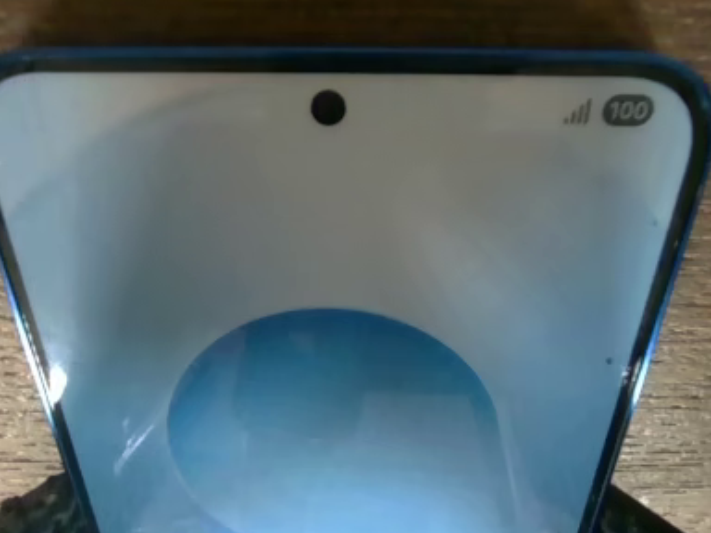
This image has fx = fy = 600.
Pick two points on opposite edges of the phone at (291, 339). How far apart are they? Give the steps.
True span ~ 7.4 cm
Endpoints: (23, 339), (654, 339)
Apparent span = 654 - 23 = 631 px
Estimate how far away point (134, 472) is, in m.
0.082
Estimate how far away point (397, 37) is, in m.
0.065
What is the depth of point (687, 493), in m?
0.098
